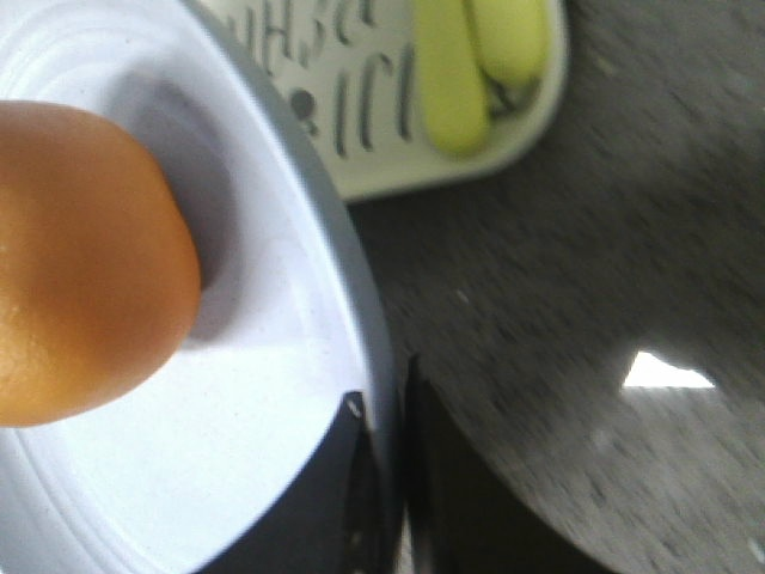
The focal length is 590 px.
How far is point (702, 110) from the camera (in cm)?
15.8
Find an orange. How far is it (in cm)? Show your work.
Location: (99, 266)
Opposite edges: (100, 118), (100, 404)
Apparent size = 404 - 118 = 286 px
Real size ≈ 6.6 cm
Distance from the camera = focal length · real size / apparent size = 590 · 6.6 / 286 = 13.6 cm
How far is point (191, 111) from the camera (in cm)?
14.5
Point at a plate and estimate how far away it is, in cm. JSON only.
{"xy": [145, 483], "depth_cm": 18.7}
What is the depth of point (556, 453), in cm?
19.1
